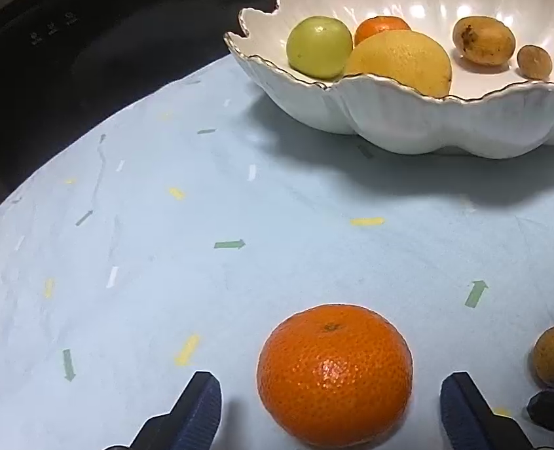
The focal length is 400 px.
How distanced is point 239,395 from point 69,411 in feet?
0.27

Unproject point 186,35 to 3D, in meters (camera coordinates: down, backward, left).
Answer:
(-0.251, -0.483, 0.124)

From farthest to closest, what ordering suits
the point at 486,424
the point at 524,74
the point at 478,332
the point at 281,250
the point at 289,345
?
1. the point at 524,74
2. the point at 281,250
3. the point at 478,332
4. the point at 289,345
5. the point at 486,424

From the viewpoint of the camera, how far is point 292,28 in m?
0.30

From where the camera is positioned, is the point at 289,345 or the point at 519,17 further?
the point at 519,17

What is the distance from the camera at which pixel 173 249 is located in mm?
203

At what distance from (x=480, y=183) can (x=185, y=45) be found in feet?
1.45

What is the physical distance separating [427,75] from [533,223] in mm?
92

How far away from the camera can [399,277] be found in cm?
15.8

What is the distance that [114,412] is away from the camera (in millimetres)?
141

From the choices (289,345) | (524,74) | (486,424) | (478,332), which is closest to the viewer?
(486,424)

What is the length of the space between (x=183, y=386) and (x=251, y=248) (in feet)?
0.24

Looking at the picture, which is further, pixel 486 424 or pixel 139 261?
pixel 139 261

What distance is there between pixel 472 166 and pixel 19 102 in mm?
571

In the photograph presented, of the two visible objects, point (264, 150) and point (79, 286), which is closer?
point (79, 286)

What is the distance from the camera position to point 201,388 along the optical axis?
10.6 centimetres

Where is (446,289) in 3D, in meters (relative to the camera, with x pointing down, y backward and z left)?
(0.025, -0.148, -0.067)

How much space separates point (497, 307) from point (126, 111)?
35.3 centimetres

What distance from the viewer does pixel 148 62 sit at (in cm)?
49.6

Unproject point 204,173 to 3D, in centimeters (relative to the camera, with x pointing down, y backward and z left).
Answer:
(-3.2, -24.5, 4.5)

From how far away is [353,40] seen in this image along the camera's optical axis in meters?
0.28

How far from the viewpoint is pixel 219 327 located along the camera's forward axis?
0.16 m

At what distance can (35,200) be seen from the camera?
0.955 feet
